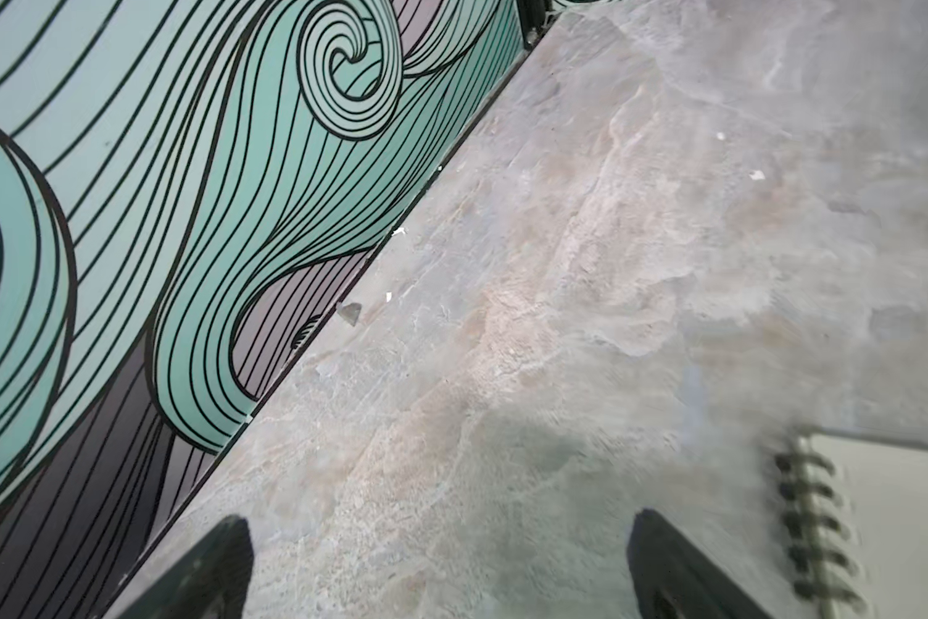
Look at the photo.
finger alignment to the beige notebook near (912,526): 15.9 cm to the right; 4.1 cm down
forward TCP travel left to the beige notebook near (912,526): 2.8 cm
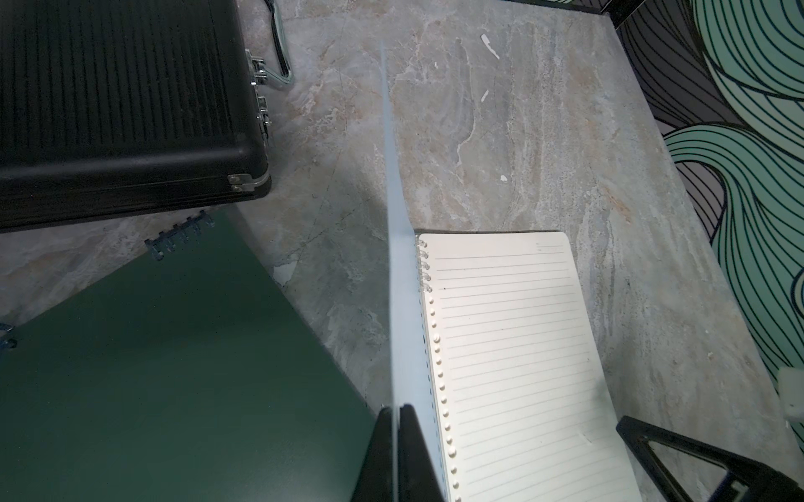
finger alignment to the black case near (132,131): 15.4 cm to the left; 7.4 cm up
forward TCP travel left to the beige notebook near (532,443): 8.5 cm
